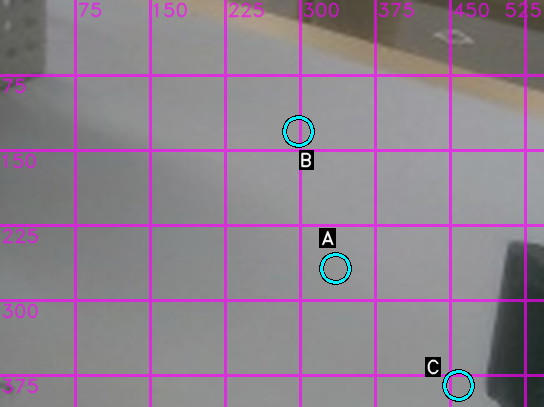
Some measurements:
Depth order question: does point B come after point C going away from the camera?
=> Yep
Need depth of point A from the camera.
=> Estimated at 33.0 centimetres.
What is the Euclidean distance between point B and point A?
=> Just about 12.4 centimetres.
